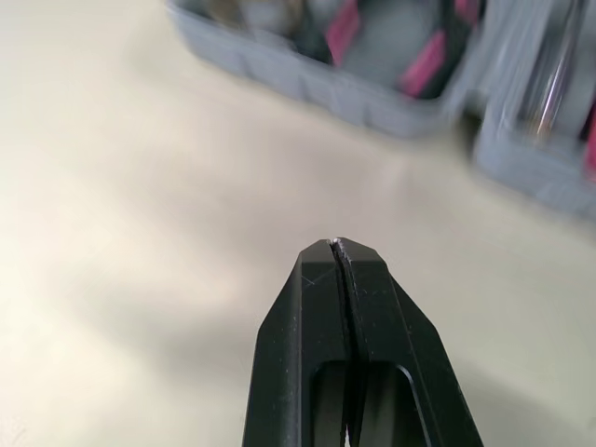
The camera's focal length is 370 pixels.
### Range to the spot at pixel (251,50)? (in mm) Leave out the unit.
170

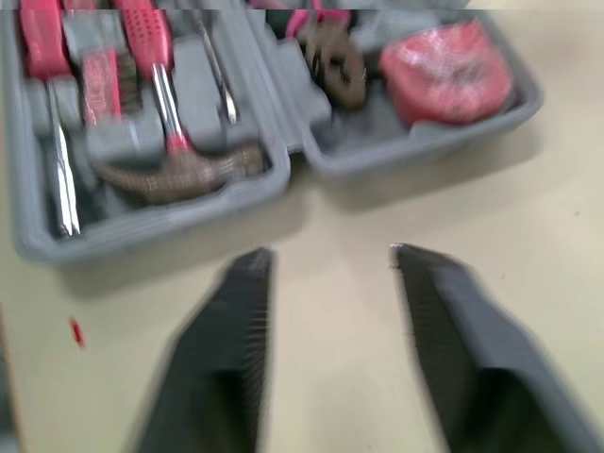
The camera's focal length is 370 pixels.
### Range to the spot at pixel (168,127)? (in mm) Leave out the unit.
176

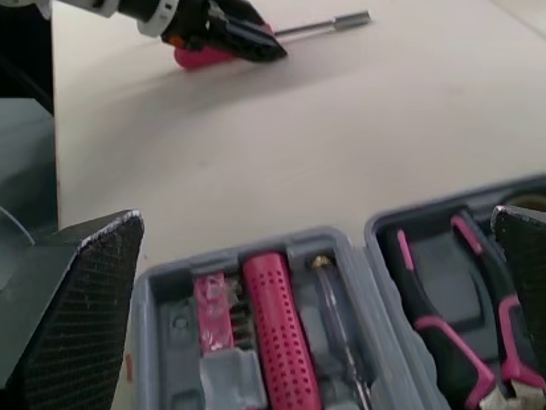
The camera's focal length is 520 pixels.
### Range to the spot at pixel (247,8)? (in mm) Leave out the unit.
421

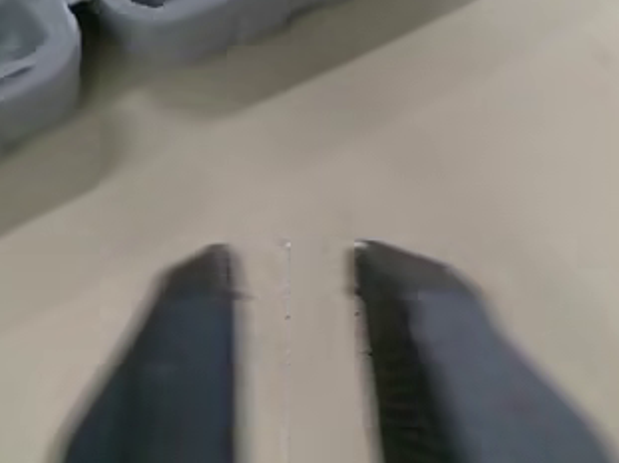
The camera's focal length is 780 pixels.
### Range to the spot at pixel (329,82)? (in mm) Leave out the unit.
214

